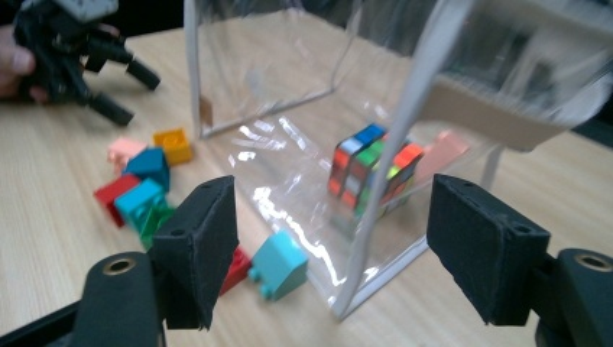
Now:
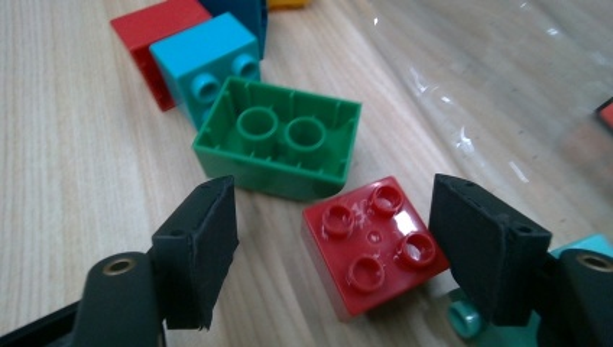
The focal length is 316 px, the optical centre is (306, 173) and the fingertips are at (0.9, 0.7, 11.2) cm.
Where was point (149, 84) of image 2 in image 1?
[114, 218]
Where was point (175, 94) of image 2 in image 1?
[126, 220]
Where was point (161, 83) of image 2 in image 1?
[118, 216]
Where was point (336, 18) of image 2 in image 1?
[206, 164]
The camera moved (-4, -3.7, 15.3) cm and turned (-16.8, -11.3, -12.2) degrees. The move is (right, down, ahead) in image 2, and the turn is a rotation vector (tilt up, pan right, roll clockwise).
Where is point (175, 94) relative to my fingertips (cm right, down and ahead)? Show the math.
In image 1: (126, 220)
Lens distortion: small
With the camera's turn undone = (126, 220) rotated by (16.8, 11.3, 12.2) degrees = (203, 97)
Disparity in x = 203 - 175 = 28 px
Pixels from centre = 203 - 306 = -103 px
Depth = (focal length · move right - pixels from centre · move ahead) / disparity = (316 · (-4) - (-103) · 15.3) / 28 = (-1264 - (-1575.9)) / 28 = 311.9 / 28 = 11.1 cm
Right of the camera = (x - centre x) · depth / focal length = (175 - 306) · 11.1 / 316 = -4.6 cm
Down from the camera = (y - centre y) · depth / focal length = (94 - 173) · 11.1 / 316 = -2.8 cm
Offset = (right, down, depth) - fingertips = (-4.6, -2.8, 11.1) - (0.9, 0.7, 11.2) = (-5.5, -3.5, -0.1) cm
If I closed now, would that point be between the fingertips? no
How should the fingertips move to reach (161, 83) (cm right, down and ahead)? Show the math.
In image 1: (118, 216)
Lens distortion: small
With the camera's turn undone = (118, 216) rotated by (16.8, 11.3, 12.2) degrees = (197, 92)
Disparity in x = 197 - 161 = 36 px
Pixels from centre = 197 - 306 = -109 px
Depth = (focal length · move right - pixels from centre · move ahead) / disparity = (316 · (-4) - (-109) · 15.3) / 36 = (-1264 - (-1667.7)) / 36 = 403.7 / 36 = 11.2 cm
Right of the camera = (x - centre x) · depth / focal length = (161 - 306) · 11.2 / 316 = -5.1 cm
Down from the camera = (y - centre y) · depth / focal length = (83 - 173) · 11.2 / 316 = -3.2 cm
Offset = (right, down, depth) - fingertips = (-5.1, -3.2, 11.2) - (0.9, 0.7, 11.2) = (-6.0, -3.9, 0.0) cm
If I closed now, would that point be between the fingertips? no
